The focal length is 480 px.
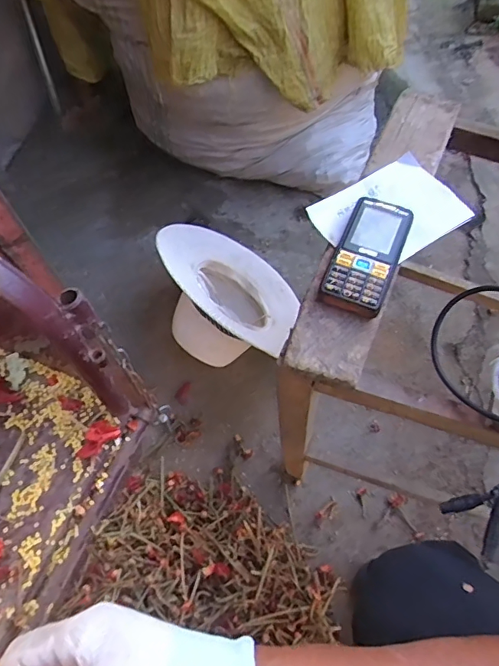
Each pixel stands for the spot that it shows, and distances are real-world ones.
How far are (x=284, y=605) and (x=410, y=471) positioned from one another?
0.28 meters

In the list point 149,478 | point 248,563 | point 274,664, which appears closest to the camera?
point 274,664

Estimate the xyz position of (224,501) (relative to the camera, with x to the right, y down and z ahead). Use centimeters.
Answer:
(-3.9, 26.7, 76.7)

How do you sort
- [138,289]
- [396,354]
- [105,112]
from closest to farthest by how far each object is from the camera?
1. [396,354]
2. [138,289]
3. [105,112]

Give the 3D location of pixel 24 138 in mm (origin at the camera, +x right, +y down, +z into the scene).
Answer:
(-553, -478, 1186)

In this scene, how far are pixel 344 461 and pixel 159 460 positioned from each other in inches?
12.79

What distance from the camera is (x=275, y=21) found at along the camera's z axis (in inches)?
28.06

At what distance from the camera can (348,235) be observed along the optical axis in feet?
1.53

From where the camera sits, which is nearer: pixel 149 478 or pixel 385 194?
pixel 385 194

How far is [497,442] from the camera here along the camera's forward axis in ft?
1.34

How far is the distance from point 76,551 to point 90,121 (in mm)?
1133

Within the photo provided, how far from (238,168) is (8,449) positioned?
80.5 cm

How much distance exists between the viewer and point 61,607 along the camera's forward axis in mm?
622

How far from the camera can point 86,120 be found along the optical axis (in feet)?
4.06

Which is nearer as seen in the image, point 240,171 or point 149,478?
point 149,478

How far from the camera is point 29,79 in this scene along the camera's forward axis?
1150mm

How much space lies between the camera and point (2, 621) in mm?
374

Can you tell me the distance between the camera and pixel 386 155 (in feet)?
1.72

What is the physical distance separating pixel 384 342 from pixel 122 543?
546 millimetres

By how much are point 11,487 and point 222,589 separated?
362 mm

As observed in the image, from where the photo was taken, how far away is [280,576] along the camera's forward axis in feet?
2.28

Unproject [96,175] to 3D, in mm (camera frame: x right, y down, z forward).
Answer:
(-371, -382, 1175)

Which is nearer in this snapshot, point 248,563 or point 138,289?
point 248,563
